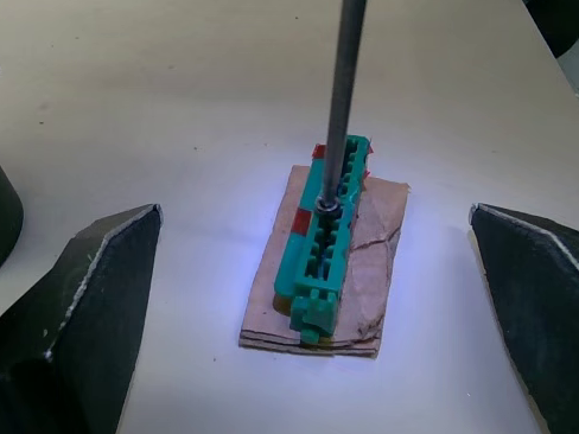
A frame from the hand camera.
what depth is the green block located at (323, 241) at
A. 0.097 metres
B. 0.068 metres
A. 0.097 metres
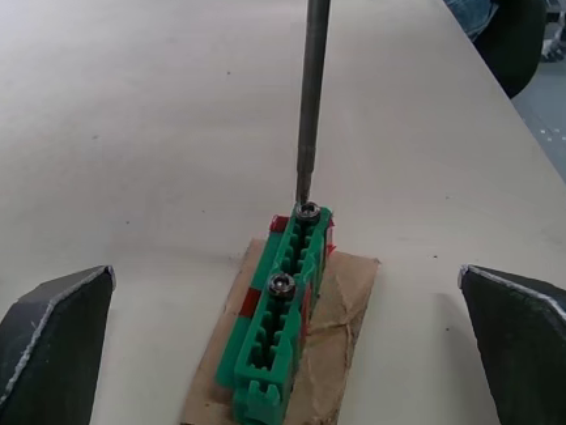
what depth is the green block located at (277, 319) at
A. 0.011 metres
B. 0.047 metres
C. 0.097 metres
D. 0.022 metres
C. 0.097 metres
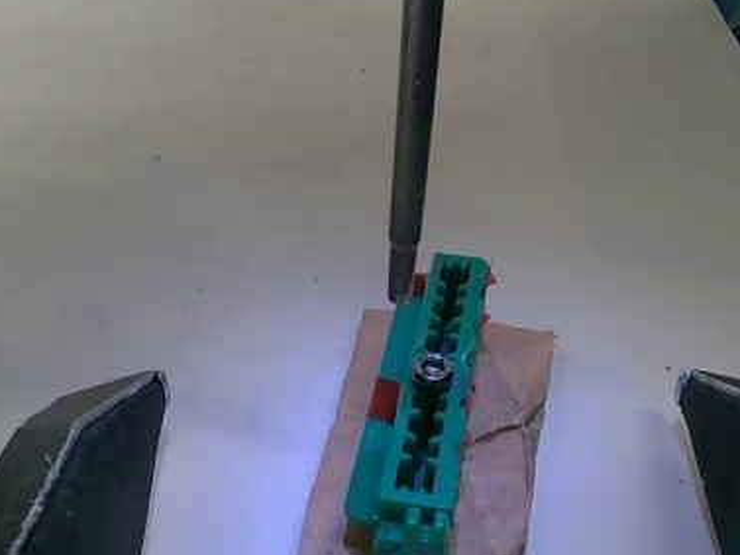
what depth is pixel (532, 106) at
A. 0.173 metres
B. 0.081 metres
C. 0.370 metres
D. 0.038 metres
A. 0.173 metres
